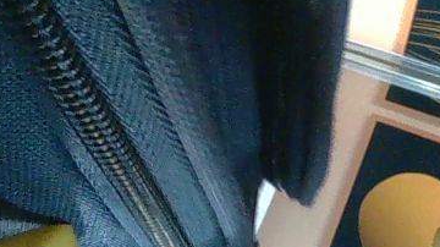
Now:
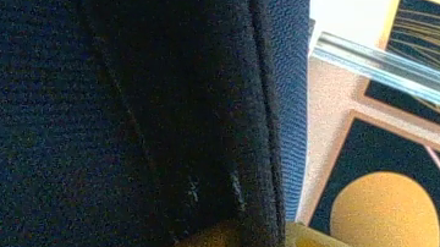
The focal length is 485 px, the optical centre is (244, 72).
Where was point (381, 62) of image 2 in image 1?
[400, 67]
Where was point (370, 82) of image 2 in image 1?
[390, 87]
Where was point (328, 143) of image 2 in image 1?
[351, 149]
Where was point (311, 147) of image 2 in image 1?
[335, 151]
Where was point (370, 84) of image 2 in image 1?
[391, 89]
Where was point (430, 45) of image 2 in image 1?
out of view
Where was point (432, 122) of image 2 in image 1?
out of view
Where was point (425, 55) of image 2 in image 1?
out of view
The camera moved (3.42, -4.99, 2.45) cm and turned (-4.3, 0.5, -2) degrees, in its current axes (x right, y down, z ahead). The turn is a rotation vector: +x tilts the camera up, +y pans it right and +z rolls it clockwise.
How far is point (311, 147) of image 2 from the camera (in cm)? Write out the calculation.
Match in image 1: (335, 151)
Lens distortion: small
With the camera's turn undone = (335, 151) rotated by (4.3, -0.5, 2) degrees = (328, 117)
Shift in y = 117 − 147 = -30 px
Pixels from centre = 117 − 72 = 45 px
Depth = (focal length × move down − pixels from centre × move ahead) / shift = (485 × (-4.99) − 45 × 2.45) / (-30) = (-2420.15 − 110.25) / (-30) = -2530.4 / (-30) = 84.3 cm
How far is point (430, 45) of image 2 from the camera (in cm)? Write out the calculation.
Match in image 1: out of view, so can't triangulate
Estimated depth ≈ 76.1 cm
